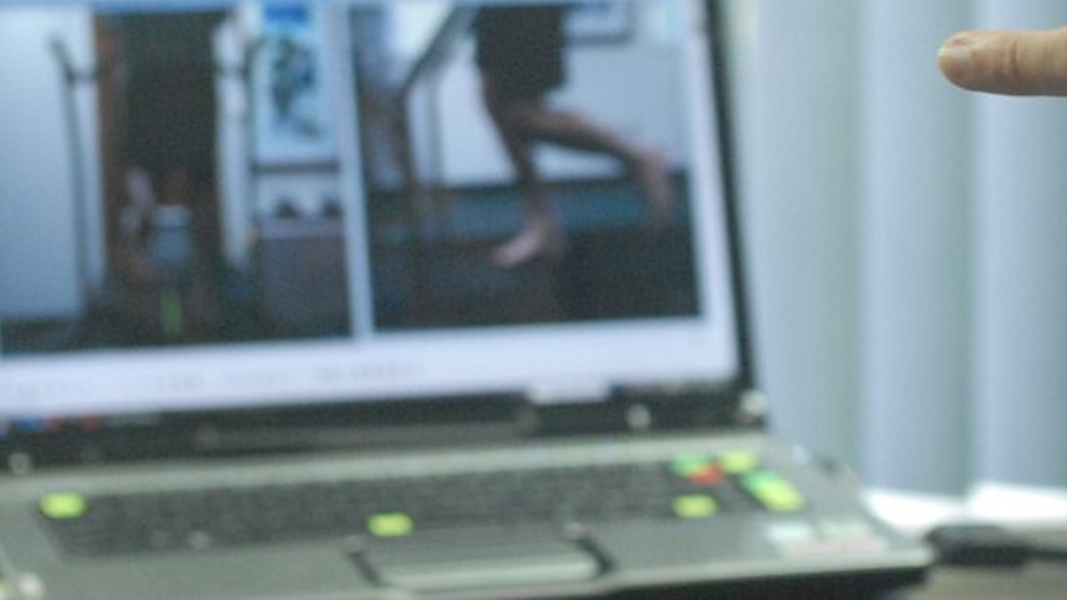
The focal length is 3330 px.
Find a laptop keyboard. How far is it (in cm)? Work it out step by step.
Location: (413, 505)
Edges: (51, 523), (793, 487)
Apparent size = √((793 − 51)² + (523 − 487)²) = 743 px
Physical size ≈ 30.0 cm
Depth = focal length × physical size / apparent size = 3330 × 30.0 / 743 = 134.5 cm
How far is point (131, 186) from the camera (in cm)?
139.8
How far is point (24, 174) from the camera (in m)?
1.390
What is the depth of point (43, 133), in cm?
139.4
